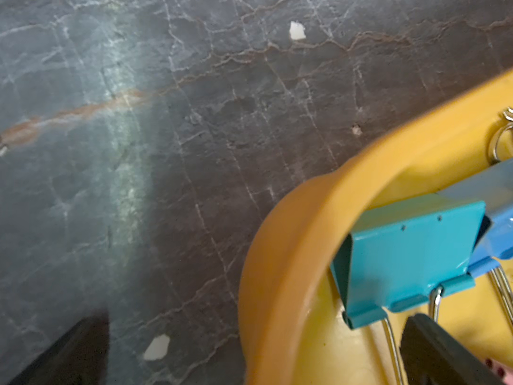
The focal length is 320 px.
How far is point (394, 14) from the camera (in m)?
0.138
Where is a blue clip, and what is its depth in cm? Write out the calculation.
Location: (406, 246)
Edge pixels: (334, 279), (482, 226)
Size in the image = √((482 − 334)² + (279 − 226)²) = 157 px
Actual size ≈ 5.2 cm
Depth = focal length × actual size / size in the image = 320 × 5.2 / 157 = 10.6 cm
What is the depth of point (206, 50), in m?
0.116
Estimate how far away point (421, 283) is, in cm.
10.6
